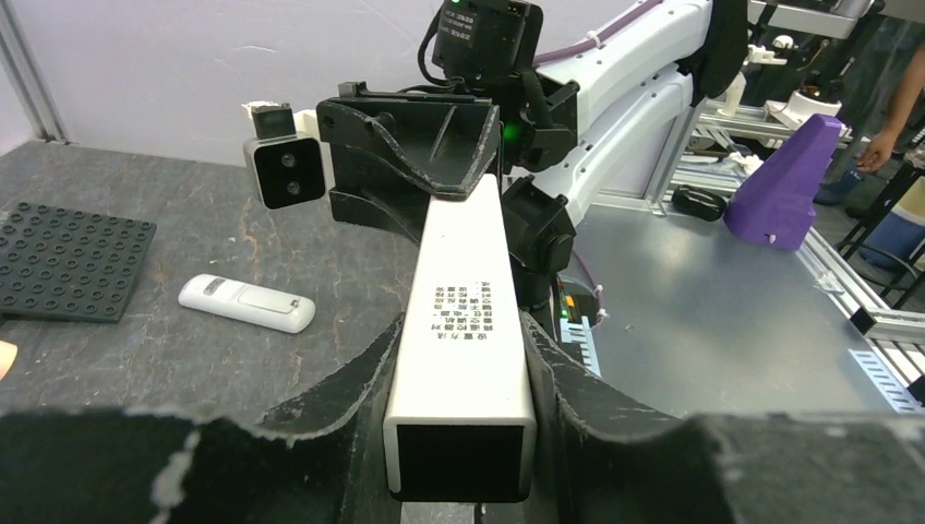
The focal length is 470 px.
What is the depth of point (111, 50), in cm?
70.3
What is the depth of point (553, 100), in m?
0.375
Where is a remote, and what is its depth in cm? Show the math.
Pixel: (239, 300)
Opposite edges: (183, 287), (311, 318)
Size in the image = sqrt((311 - 183)**2 + (318 - 287)**2) = 132 px
Physical size ~ 14.3 cm
Distance from the camera = focal length * physical size / size in the image = 470 * 14.3 / 132 = 50.9 cm
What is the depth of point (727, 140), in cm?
110.7
